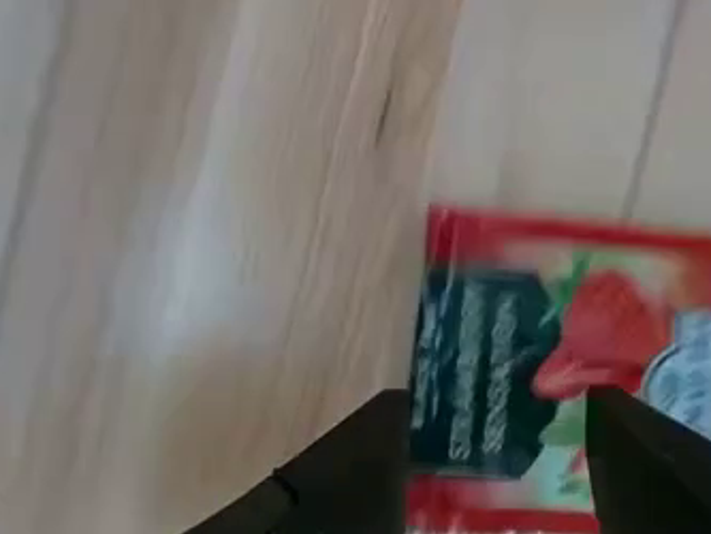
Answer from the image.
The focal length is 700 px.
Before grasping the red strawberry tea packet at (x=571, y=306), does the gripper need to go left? No.
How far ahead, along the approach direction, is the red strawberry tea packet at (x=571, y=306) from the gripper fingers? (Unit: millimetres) Approx. 37mm.
